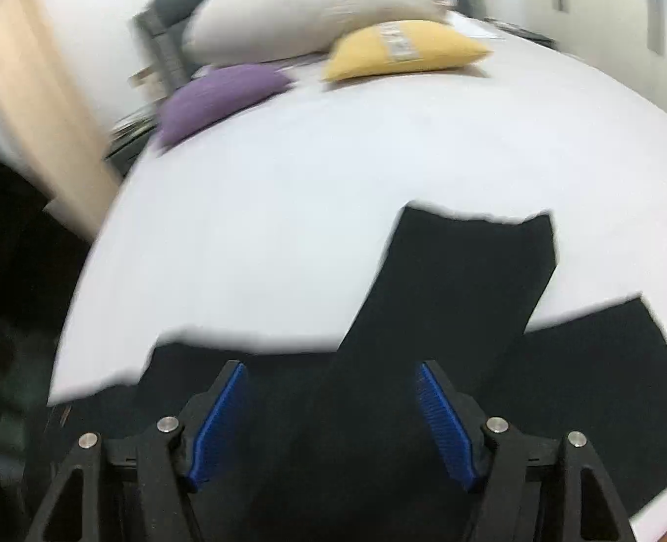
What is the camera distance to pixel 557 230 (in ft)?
0.879

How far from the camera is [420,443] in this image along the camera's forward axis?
0.179 metres

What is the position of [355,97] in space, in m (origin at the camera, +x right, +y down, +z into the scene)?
(0.048, -0.368, 0.571)

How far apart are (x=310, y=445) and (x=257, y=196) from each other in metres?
0.333

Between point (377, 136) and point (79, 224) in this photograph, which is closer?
point (377, 136)

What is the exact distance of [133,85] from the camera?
1277mm

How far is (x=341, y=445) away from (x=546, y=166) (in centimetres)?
42.3

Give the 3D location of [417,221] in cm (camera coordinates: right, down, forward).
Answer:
(8.5, -5.1, 30.2)

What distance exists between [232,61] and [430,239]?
1127mm

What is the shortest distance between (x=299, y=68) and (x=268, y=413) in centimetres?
101.3

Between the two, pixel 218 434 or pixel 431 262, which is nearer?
pixel 218 434

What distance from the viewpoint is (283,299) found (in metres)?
0.295

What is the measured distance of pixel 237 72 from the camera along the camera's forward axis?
2.209 ft

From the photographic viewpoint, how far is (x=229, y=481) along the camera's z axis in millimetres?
187

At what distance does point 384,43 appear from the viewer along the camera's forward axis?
563 millimetres

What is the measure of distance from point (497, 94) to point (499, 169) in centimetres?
30.1

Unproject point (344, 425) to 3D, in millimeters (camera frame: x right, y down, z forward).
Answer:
(8, 110, 199)

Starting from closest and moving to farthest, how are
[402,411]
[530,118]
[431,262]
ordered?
[402,411], [431,262], [530,118]

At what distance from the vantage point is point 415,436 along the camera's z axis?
7.23 inches

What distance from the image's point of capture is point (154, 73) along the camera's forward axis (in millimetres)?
1222

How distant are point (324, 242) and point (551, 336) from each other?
24.2 centimetres

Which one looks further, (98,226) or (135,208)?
(98,226)

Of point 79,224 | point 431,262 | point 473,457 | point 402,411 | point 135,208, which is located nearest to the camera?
point 473,457
